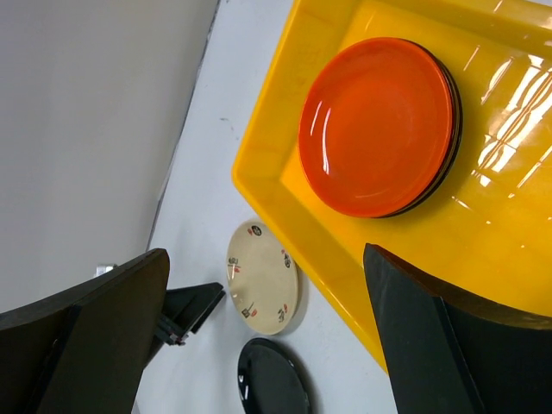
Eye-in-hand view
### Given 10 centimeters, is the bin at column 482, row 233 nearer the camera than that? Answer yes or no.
no

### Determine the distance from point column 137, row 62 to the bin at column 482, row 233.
56.2 centimeters

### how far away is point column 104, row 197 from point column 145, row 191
8.1 centimeters

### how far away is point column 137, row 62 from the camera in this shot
56.4 centimeters

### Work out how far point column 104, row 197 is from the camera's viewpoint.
69.3 centimeters

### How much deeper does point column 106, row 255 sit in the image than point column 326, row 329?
41.2 centimeters

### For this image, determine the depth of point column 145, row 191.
73.9 centimeters

